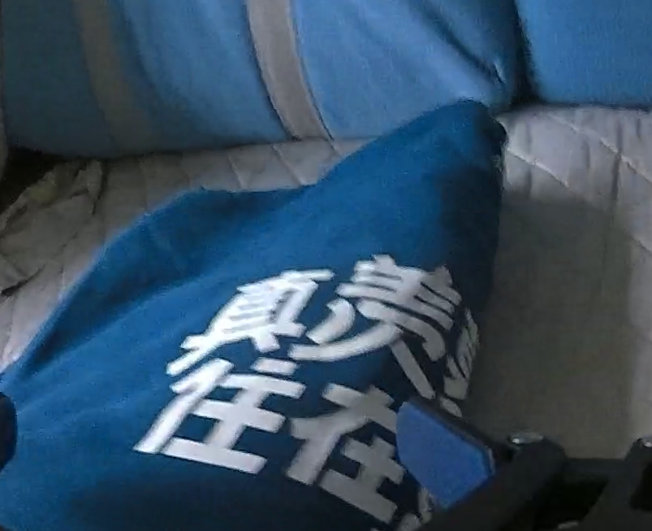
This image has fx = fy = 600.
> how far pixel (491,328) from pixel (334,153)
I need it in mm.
It comes to 268 mm.
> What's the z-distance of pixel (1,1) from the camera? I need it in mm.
Depth: 595 mm.
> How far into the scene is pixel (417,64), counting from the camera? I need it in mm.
Around 438 mm.
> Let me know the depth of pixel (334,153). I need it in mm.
Maybe 521 mm.
